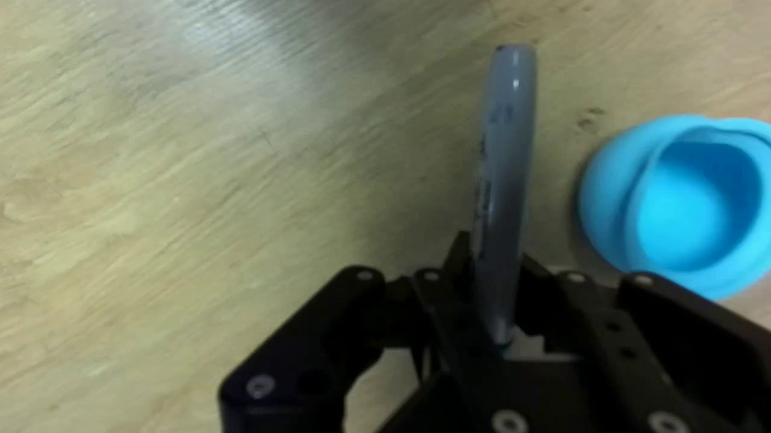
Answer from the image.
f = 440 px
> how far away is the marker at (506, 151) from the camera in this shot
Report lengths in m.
0.116m
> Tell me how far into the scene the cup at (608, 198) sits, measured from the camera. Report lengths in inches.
9.9in
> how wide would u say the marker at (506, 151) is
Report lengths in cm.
1.3cm
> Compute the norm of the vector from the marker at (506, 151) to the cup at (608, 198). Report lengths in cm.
16.4cm
